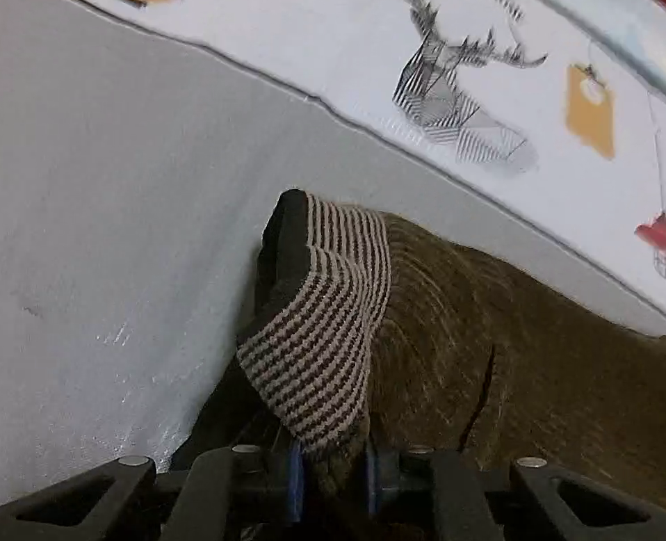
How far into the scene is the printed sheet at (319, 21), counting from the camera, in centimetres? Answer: 37.2
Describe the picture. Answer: A gripper is at a brown ribbed cloth item with a striped band, lying on a grey surface beside a white printed material.
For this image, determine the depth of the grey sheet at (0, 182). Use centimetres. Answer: 24.7
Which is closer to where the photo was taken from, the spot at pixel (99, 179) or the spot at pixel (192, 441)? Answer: spot at pixel (192, 441)
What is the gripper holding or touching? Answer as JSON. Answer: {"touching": "brown fabric with a striped band"}
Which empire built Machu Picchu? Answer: The Inca Empire built Machu Picchu.
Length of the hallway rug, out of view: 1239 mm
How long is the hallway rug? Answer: It is 1239 mm
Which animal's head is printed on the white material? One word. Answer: Deer
